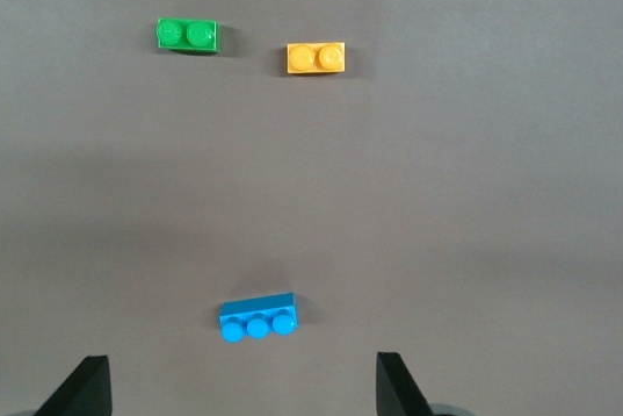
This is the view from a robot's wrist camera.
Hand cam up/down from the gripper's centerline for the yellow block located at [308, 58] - Up.
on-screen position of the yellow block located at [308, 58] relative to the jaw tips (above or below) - Above.
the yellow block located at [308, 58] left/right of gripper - Right.
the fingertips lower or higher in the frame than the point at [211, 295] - Lower.
